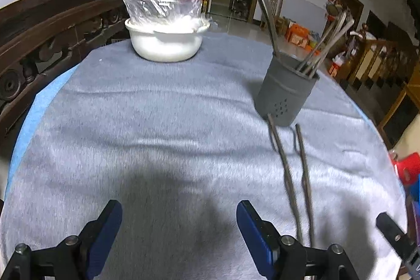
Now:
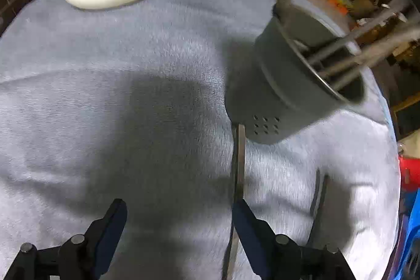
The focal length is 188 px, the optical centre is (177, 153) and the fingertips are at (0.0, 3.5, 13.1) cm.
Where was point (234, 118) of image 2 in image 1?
[263, 112]
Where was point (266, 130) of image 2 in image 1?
[281, 111]
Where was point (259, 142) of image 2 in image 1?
[279, 124]
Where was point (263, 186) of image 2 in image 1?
[289, 145]
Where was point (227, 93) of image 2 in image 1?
[256, 103]
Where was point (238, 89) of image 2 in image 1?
[262, 93]
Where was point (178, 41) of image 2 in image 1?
[221, 81]
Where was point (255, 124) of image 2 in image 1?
[275, 109]
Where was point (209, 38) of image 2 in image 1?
[237, 80]
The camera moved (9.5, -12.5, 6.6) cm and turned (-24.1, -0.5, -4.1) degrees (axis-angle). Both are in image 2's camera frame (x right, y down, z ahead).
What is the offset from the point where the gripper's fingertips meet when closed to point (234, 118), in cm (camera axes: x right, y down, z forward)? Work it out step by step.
Same point in image 1: (263, 112)
Lens distortion: significant, but it mostly cancels in the depth
Without the rotation = (263, 112) rotated by (24.1, 0.5, 4.1) degrees = (289, 23)
Shift in y = 23 - 118 = -95 px
Pixels from centre = 23 - 153 = -130 px
Depth = (focal length * move down - pixels from centre * move ahead) / shift = (188 * (-12.5) - (-130) * 6.6) / (-95) = (-2350 - (-858)) / (-95) = -1492 / (-95) = 15.7 cm
Right of the camera ≈ 5.0 cm
Down from the camera ≈ -3.1 cm
From the fingertips = (right, down, depth) - fingertips = (5.0, -3.1, 15.7) - (0.0, 3.5, 13.1) = (5.0, -6.6, 2.6) cm
Is that point where the fingertips would close? no
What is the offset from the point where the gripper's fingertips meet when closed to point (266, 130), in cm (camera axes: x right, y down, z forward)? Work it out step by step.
Same point in image 1: (281, 111)
Lens distortion: too large to triangulate
Depth ≈ 12.8 cm
Right of the camera ≈ 6.6 cm
Down from the camera ≈ -1.7 cm
From the fingertips = (right, down, depth) - fingertips = (6.6, -1.7, 12.8) - (0.0, 3.5, 13.1) = (6.6, -5.2, -0.3) cm
Is that point where the fingertips would close? no
